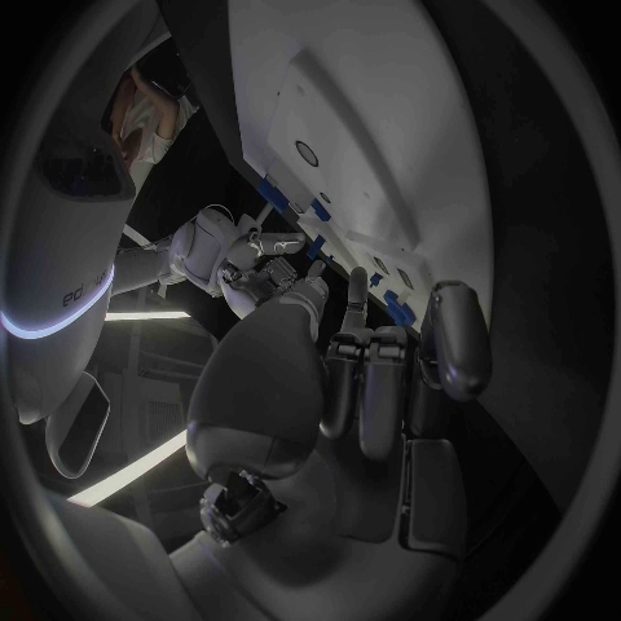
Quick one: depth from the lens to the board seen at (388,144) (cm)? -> about 6.1 centimeters
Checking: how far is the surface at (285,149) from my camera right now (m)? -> about 0.123 meters
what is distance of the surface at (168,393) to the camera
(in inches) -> about 56.3 inches
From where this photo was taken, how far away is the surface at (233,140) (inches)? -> about 9.6 inches
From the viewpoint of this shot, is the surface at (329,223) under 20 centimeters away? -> no
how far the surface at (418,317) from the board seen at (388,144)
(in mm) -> about 220 millimeters
